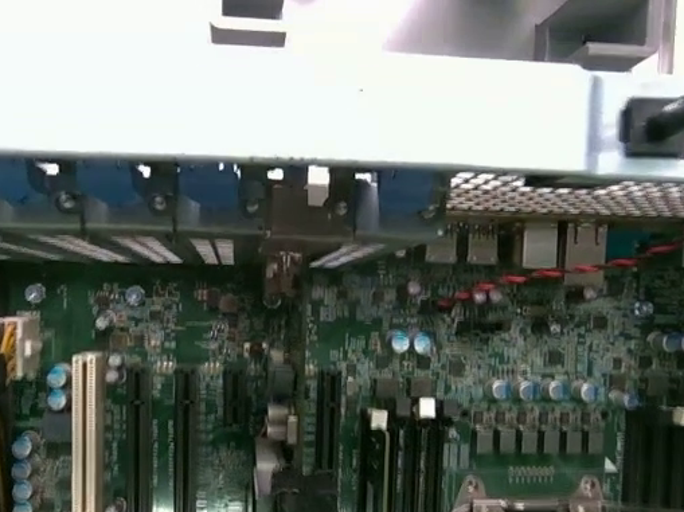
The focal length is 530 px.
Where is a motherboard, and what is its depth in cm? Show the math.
Position in the image: (464, 410)
Opposite edges: (12, 413), (623, 421)
Size in pixels = √((623 − 12)² + (421 − 413)²) = 611 px
True size ≈ 27.3 cm
Depth = focal length × true size ÷ size in pixels = 530 × 27.3 ÷ 611 = 23.7 cm
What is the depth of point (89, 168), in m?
0.10
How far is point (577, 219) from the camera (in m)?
0.20
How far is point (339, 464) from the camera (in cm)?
23.3
